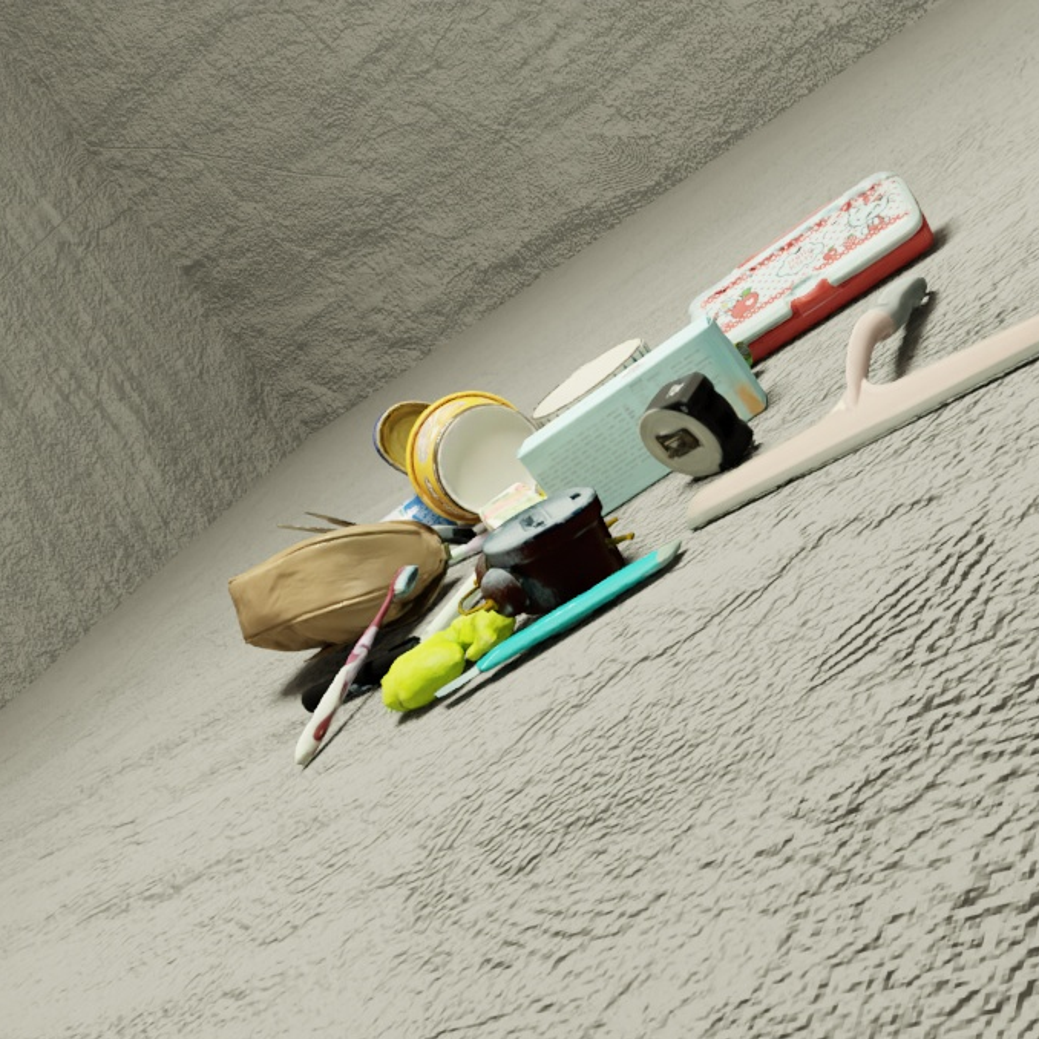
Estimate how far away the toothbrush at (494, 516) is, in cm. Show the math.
Edges: (511, 485), (431, 636)
Physical size across the view ≈ 13.2 cm
Apparent size = sqrt((511 - 431)^2 + (636 - 485)^2) = 171 px
Focal length ≈ 1410 px
Distance = focal length * physical size / apparent size = 1410 * 13.2 / 171 = 108.8 cm
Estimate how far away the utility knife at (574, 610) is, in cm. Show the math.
Edges: (438, 691), (681, 548)
Physical size across the view ≈ 17.3 cm
Apparent size = sqrt((681 - 438)^2 + (691 - 548)^2) = 282 px
Distance = focal length * physical size / apparent size = 1410 * 17.3 / 282 = 86.5 cm
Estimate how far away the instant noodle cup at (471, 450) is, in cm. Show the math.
Edges: (471, 391), (471, 524)
Physical size across the view ≈ 11.5 cm
Apparent size = 524 - 391 = 133 px
Distance = focal length * physical size / apparent size = 1410 * 11.5 / 133 = 121.9 cm
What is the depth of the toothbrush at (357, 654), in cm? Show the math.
Edges: (412, 566), (296, 765)
Physical size across the view ≈ 17.0 cm
Apparent size = sqrt((412 - 296)^2 + (765 - 566)^2) = 230 px
Distance = focal length * physical size / apparent size = 1410 * 17.0 / 230 = 104.2 cm
